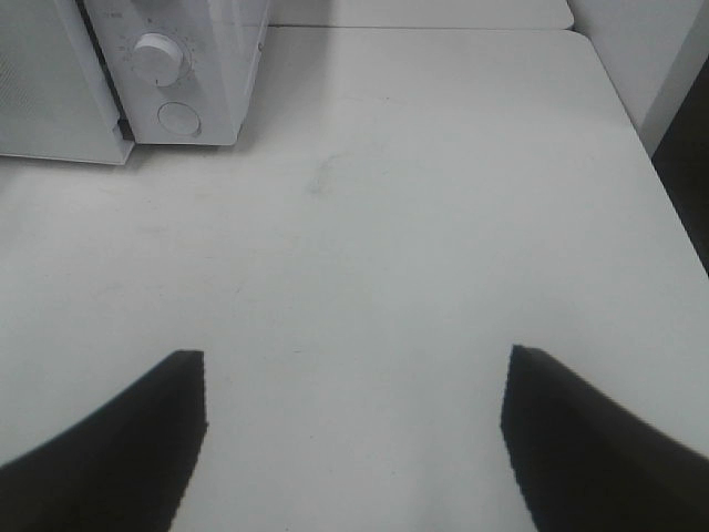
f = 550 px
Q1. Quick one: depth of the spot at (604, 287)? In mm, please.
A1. 437

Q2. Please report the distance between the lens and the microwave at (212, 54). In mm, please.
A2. 443

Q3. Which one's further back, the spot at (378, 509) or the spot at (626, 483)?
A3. spot at (378, 509)

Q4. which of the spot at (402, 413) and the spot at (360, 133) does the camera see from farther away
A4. spot at (360, 133)

